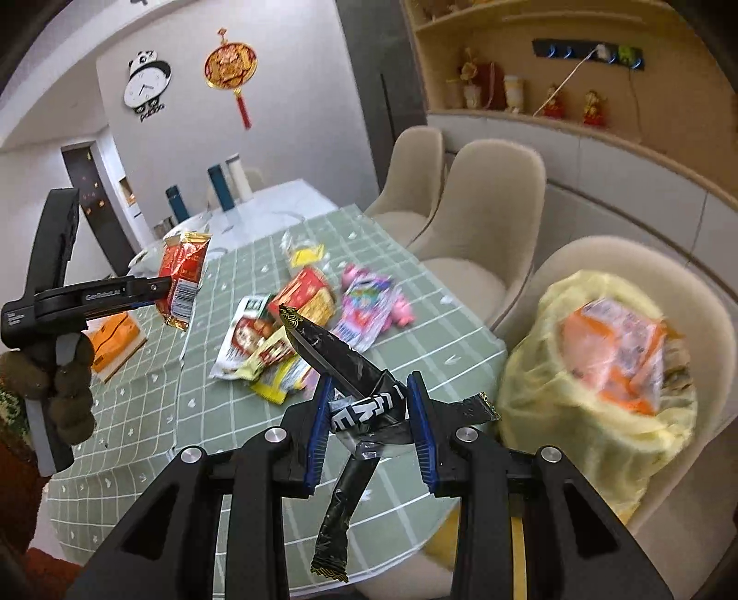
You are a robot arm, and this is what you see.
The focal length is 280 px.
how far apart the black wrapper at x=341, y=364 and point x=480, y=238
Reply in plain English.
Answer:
I'd say 92.4 cm.
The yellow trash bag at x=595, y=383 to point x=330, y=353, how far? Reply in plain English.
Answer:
19.3 cm
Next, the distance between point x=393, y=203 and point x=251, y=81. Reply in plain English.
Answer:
Looks like 138.0 cm.
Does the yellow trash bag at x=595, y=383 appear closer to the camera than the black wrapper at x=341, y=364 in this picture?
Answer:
No.
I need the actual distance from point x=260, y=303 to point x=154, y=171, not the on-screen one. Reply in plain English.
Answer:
That's roughly 196.6 cm.
